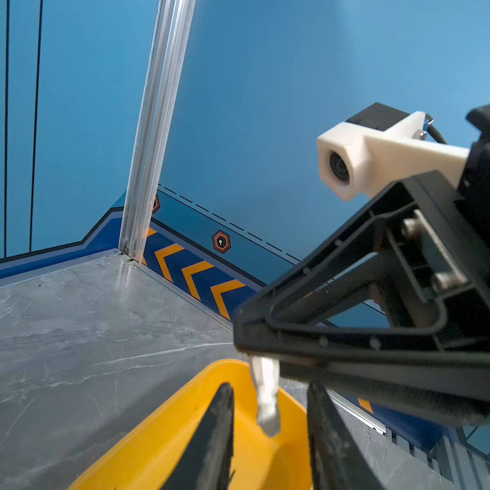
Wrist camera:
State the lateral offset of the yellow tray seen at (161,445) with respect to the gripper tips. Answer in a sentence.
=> Lining my fingers up with the yellow tray seen at (161,445) takes a sideways move of 11.7 cm to the left.
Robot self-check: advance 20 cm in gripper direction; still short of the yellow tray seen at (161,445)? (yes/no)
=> no
